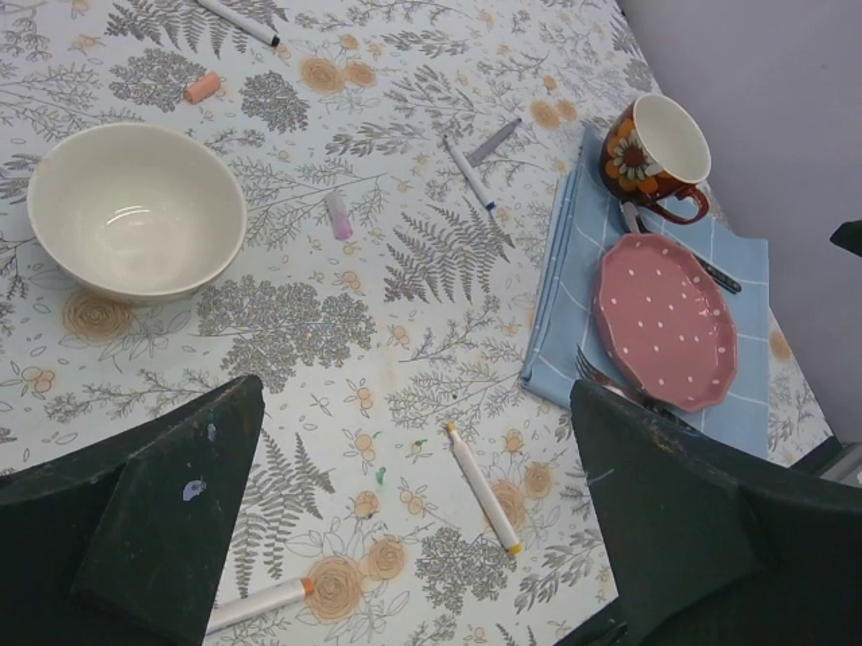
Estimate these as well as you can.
In the direction the gripper is pointing, how far off is the cream bowl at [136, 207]?
~8.0 inches
what sideways move puts the gripper in line with the fork at [585, 364]?
right 6.1 inches
Where does the orange-pink cap at [205, 86] sit, left or right, with respect to the gripper?
left
Camera-to-orange-pink cap at [205, 86] range?
~16.5 inches
Looking down the gripper's axis, how far ahead of the tips is the fork at [585, 364]?
~8.4 inches
